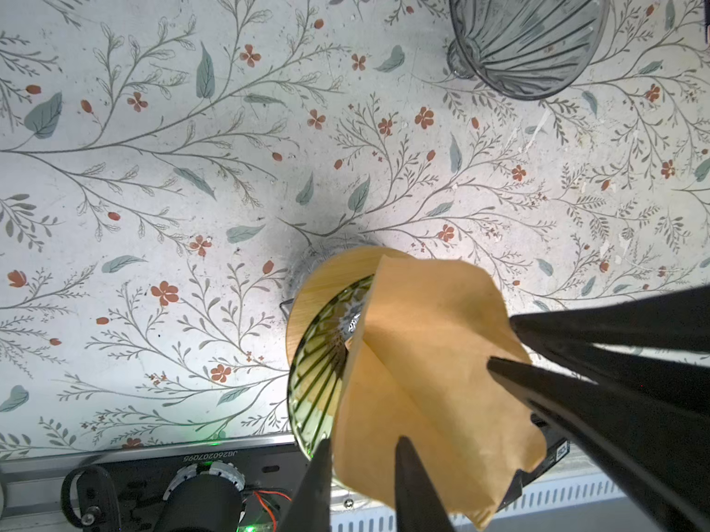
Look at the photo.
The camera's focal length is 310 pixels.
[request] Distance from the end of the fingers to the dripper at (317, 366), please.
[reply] It's 2 in.
